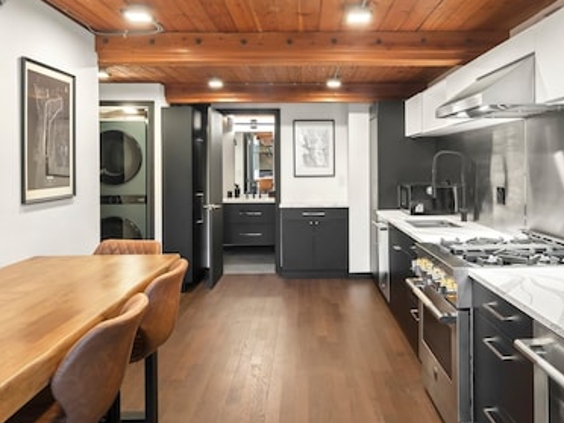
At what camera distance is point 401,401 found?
138 inches

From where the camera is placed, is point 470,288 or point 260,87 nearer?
point 470,288

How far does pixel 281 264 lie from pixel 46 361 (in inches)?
252

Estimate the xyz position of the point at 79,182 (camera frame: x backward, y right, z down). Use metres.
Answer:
(-4.04, -1.35, -0.19)

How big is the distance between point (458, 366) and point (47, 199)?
8.08ft

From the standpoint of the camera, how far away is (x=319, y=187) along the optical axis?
8211 millimetres

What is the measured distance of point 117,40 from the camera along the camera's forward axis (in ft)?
14.9

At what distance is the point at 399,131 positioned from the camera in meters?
6.93

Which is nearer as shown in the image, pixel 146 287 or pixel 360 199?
pixel 146 287

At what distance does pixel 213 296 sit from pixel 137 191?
1.50 meters

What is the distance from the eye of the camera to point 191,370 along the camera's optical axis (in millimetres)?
4177

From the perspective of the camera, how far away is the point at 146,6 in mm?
3829

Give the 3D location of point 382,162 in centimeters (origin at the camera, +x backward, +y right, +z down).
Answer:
(-688, 120, -57)

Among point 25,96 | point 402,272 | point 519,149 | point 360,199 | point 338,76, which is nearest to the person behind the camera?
point 25,96

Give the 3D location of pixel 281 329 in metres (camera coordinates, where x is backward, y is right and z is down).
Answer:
(-5.24, 0.00, 1.07)

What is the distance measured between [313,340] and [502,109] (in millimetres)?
2598

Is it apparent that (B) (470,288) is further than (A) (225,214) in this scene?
No

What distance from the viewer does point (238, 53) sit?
455 centimetres

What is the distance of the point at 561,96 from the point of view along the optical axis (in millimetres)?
2433

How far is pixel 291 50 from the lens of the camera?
4.50m

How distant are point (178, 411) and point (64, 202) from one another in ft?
4.87

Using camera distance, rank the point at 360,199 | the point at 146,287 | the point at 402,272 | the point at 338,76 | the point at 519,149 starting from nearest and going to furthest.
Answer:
the point at 146,287
the point at 519,149
the point at 402,272
the point at 338,76
the point at 360,199

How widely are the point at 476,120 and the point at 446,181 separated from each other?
220 centimetres
